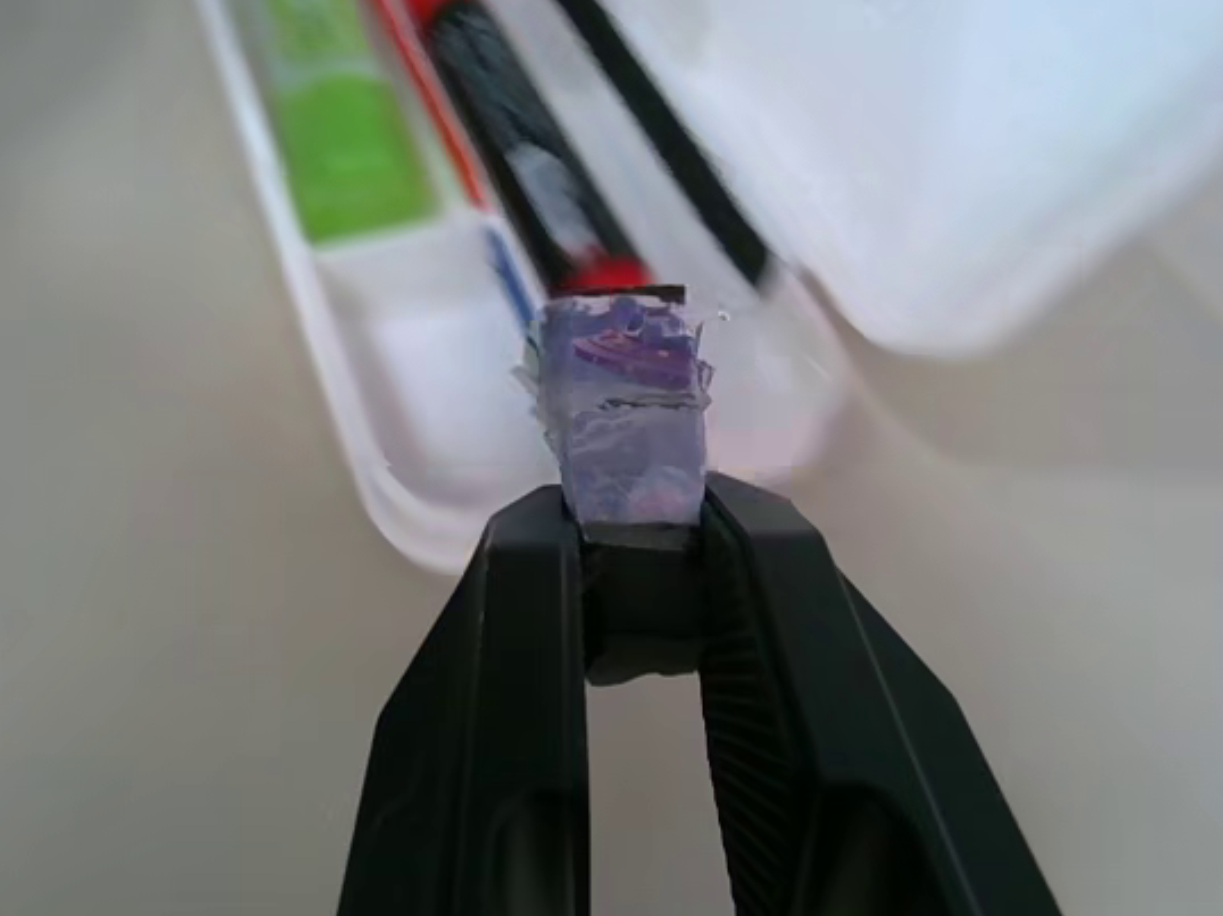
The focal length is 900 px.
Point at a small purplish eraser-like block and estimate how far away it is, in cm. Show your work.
Position in the image: (630, 396)
Opposite edges: (539, 406), (705, 406)
Size in pixels = 705 - 539 = 166 px
Actual size ≈ 1.7 cm
Depth = focal length × actual size / size in pixels = 900 × 1.7 / 166 = 9.2 cm
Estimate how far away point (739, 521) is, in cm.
8.1
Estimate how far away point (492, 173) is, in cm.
19.8
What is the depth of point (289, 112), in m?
0.203
